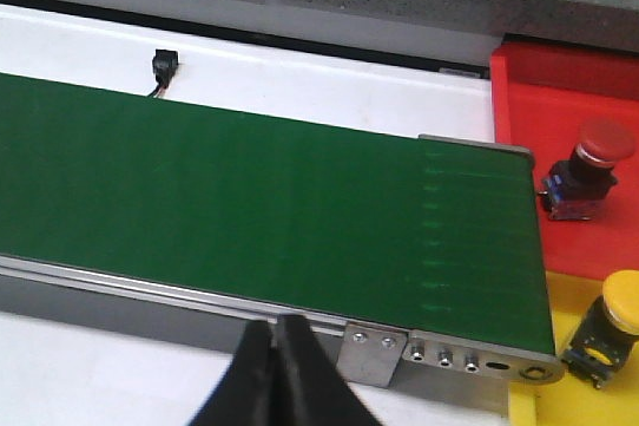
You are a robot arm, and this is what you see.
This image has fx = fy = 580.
Side to side, the width of the red-capped button is about 3.6 cm.
Between the red plastic tray and the red-capped button, the object deeper in the scene is the red plastic tray.
